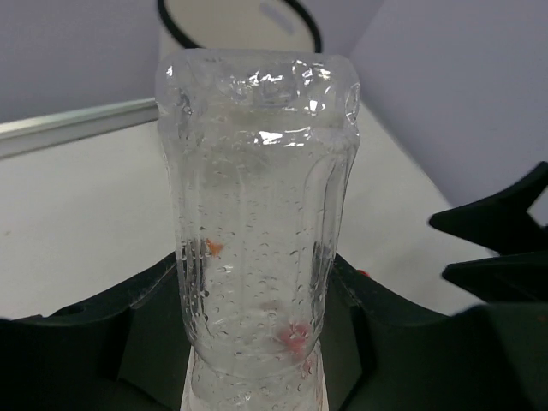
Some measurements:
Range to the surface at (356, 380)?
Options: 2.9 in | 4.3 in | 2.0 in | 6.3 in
2.9 in
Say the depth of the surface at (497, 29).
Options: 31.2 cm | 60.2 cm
60.2 cm
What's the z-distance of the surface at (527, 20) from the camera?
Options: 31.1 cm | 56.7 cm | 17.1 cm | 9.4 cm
56.7 cm
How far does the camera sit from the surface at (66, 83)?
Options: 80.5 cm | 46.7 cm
46.7 cm
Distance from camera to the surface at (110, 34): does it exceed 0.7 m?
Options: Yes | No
No
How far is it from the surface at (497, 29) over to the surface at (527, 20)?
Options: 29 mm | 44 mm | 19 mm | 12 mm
44 mm
